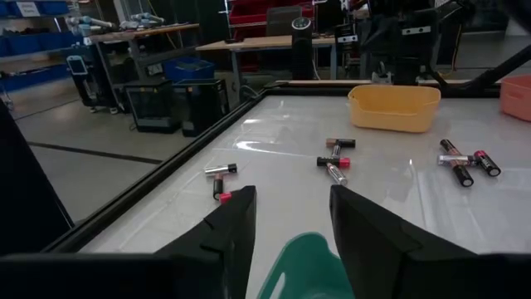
Does the green tray at (310, 266) lie closer to the camera than the battery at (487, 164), or farther from it? closer
To head to the battery, should the green tray at (310, 266) move down or up in the image? up
Given that the green tray at (310, 266) won't move, must the battery go left or right to reach it? left
